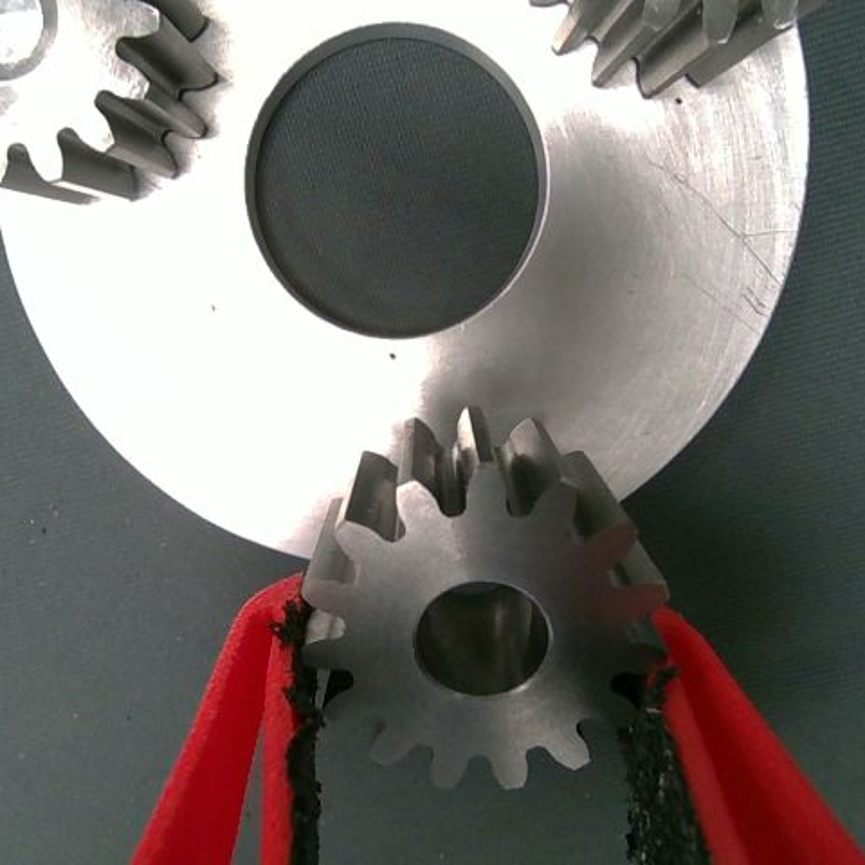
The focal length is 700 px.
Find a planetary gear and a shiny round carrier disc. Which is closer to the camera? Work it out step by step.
Planetary gear: pixel (480, 615), depth ≈ 8.8 cm
Shiny round carrier disc: pixel (164, 359), depth ≈ 12.1 cm
Comparison: 8.8 < 12.1
Answer: planetary gear
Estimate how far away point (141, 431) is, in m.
0.125
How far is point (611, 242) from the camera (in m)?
0.114
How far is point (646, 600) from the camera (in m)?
0.077
